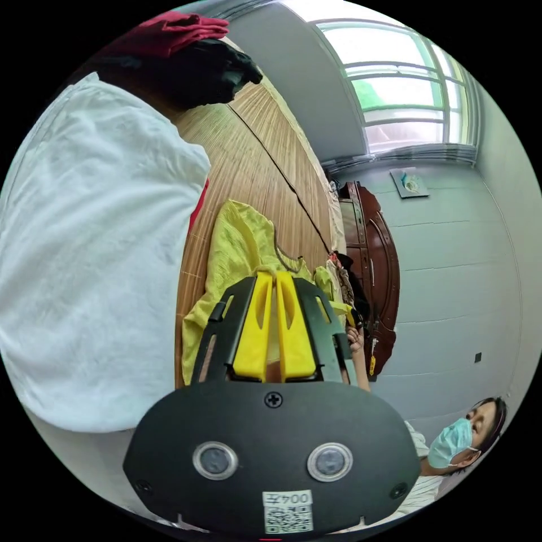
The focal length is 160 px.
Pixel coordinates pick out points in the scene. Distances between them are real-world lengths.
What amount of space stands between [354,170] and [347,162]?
0.314 m

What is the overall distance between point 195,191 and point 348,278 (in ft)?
4.700

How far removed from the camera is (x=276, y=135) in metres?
0.758

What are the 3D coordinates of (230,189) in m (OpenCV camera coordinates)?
(-0.131, -0.269, 0.441)

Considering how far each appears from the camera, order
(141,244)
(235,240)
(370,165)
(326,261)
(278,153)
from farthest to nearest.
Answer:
(370,165) → (326,261) → (278,153) → (235,240) → (141,244)

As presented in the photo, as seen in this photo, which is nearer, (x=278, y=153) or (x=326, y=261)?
(x=278, y=153)

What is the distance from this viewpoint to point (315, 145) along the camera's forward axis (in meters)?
2.128

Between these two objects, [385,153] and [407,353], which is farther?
[385,153]

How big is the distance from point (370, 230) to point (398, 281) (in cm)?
87.8

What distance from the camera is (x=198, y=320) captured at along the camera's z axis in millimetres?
305

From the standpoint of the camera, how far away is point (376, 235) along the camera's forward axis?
205.1 cm

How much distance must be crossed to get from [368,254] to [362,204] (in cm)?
96.3

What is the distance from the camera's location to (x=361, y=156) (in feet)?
7.169

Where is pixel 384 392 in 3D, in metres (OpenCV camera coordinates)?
(1.573, 1.625, 1.532)

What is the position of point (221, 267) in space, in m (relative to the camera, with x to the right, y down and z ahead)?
(-0.126, -0.022, 0.379)

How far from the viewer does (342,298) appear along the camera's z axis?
1.333m

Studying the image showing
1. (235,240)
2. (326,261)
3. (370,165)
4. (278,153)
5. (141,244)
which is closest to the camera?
(141,244)

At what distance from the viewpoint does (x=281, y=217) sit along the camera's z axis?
2.345 feet

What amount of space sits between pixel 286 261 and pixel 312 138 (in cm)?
260.3

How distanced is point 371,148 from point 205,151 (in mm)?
3332

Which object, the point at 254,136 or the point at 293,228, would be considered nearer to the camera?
the point at 254,136

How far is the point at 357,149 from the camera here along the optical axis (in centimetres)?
209.5

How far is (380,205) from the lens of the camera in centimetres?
219.7
